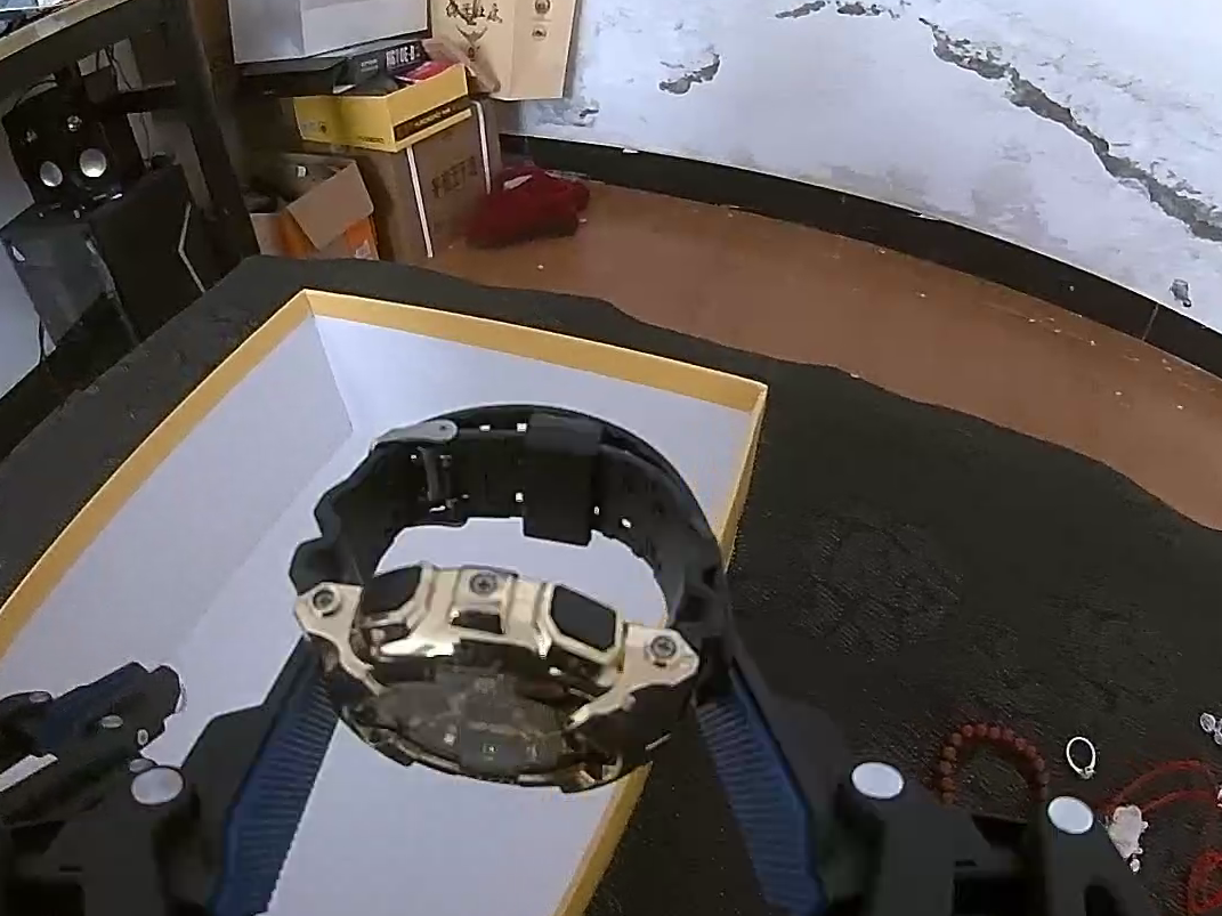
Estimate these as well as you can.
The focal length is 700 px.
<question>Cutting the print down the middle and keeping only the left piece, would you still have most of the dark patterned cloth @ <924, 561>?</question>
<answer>no</answer>
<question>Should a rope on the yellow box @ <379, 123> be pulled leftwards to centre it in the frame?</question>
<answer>no</answer>
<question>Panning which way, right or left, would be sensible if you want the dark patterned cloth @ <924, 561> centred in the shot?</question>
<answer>right</answer>
